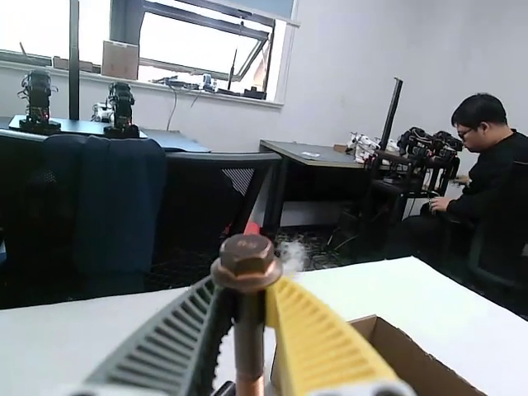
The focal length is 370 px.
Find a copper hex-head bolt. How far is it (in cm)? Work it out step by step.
Location: (246, 267)
Opposite edges: (246, 235), (246, 292)
Size in pixels = 292 − 235 = 57 px
Actual size ≈ 1.7 cm
Depth = focal length × actual size / size in pixels = 370 × 1.7 / 57 = 11.0 cm
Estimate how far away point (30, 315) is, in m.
0.48
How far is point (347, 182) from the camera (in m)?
2.95
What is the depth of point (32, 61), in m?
2.08
